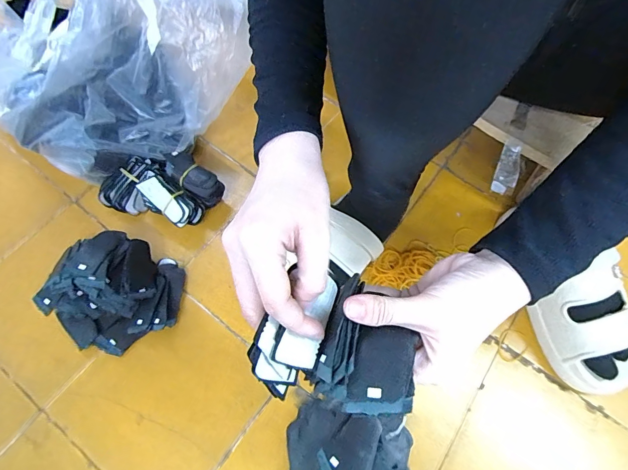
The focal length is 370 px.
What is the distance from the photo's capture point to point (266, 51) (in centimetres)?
32.2

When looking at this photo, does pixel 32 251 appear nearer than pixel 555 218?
No

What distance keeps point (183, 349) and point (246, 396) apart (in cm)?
9.9

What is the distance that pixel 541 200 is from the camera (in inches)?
10.26

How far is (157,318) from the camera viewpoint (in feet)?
1.491

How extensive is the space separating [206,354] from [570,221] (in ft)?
1.347

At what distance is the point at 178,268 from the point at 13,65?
0.310 m

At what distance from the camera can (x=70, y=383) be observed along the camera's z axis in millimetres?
442

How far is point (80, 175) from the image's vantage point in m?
0.534

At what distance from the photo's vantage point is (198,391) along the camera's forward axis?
446 millimetres

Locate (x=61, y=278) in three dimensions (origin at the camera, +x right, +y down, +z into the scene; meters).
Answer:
(-0.303, 0.052, 0.443)

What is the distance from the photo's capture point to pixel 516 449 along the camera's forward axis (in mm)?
431

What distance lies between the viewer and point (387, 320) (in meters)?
0.234

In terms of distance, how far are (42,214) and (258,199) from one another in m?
0.457

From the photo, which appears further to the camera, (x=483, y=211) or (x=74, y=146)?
(x=483, y=211)

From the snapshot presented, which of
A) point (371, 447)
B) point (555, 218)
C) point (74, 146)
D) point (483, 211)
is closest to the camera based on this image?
point (555, 218)

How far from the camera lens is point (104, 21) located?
0.456 meters

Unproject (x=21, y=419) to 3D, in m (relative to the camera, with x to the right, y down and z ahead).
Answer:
(-0.333, 0.210, 0.421)

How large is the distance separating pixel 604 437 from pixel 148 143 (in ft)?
2.285

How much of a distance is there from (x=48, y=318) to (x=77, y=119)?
10.54 inches

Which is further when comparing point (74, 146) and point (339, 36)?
point (74, 146)

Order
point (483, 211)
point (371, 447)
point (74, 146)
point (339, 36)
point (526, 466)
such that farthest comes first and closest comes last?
point (483, 211)
point (74, 146)
point (526, 466)
point (371, 447)
point (339, 36)

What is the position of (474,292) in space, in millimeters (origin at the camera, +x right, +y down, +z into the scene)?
(103, 37, 237)
